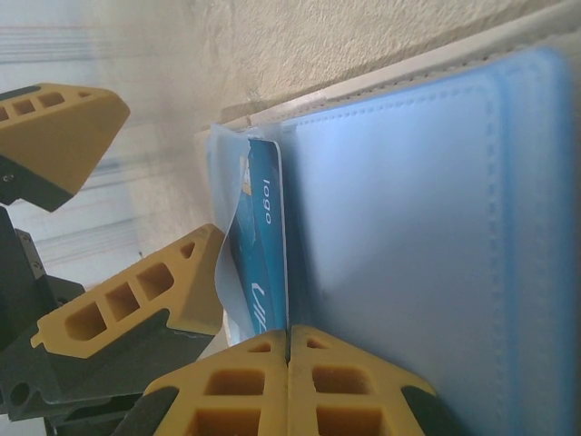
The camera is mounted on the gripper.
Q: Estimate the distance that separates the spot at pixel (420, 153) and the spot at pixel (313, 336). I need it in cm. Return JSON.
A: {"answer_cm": 5.0}
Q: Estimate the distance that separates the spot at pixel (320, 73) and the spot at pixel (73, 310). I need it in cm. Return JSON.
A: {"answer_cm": 10.0}
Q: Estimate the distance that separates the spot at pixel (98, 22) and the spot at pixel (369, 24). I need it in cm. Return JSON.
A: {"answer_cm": 39.5}
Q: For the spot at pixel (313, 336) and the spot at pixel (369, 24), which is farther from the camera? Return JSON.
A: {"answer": "spot at pixel (313, 336)"}
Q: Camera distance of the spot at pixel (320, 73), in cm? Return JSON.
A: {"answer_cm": 7.8}
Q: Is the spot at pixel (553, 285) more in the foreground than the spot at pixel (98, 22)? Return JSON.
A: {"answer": true}
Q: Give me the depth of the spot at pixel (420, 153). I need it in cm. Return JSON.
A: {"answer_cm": 5.6}
